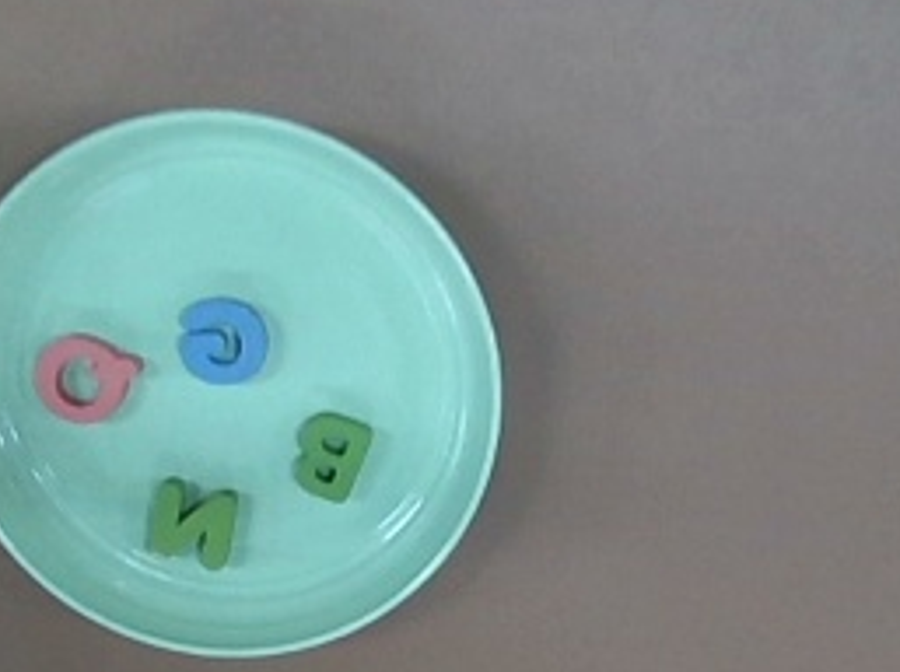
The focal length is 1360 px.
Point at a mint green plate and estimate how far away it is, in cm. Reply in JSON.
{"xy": [159, 215], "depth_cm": 47.9}
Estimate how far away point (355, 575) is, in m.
0.514
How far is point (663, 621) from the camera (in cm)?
53.6
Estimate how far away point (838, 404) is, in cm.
51.0
